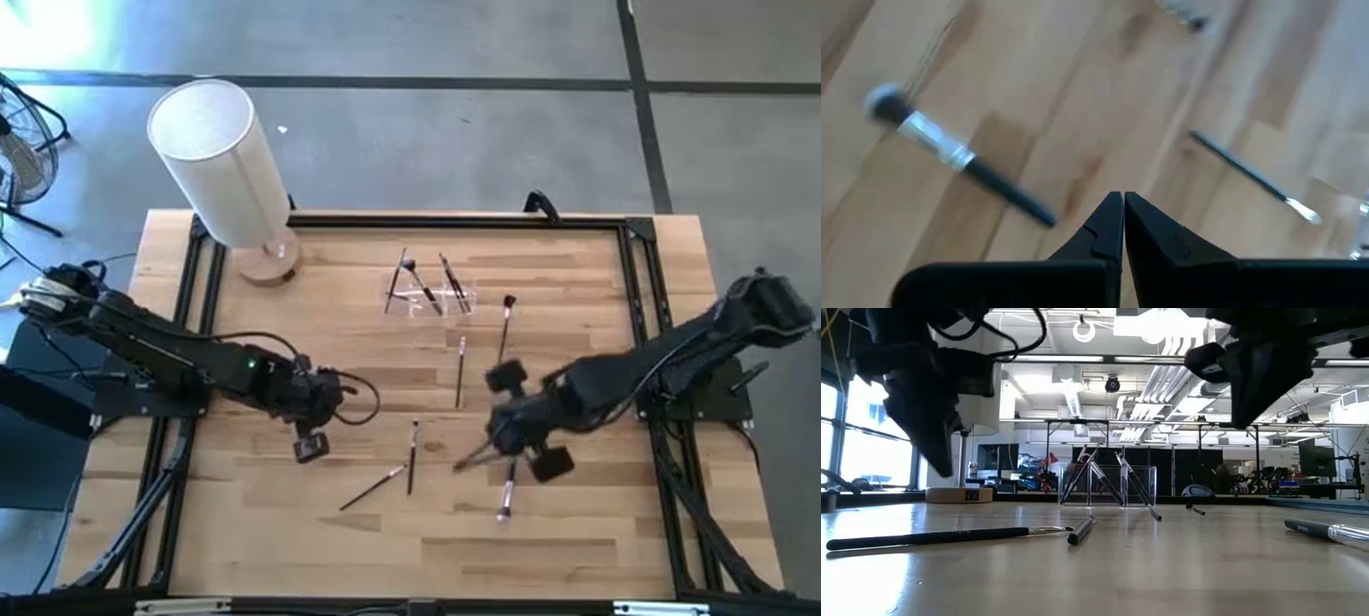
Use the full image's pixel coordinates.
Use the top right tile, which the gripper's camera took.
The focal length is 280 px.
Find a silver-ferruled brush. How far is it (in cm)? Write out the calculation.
Position in the image: (958, 158)
Opposite edges: (869, 92), (1053, 215)
Span in pixels = √((1053 - 869)² + (215 - 92)²) = 221 px
Actual span ≈ 14.1 cm
Distance = focal length · actual span / span in pixels = 280 · 14.1 / 221 = 17.9 cm
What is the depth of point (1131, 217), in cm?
8.7
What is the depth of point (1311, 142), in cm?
24.3
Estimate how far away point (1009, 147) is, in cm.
19.1
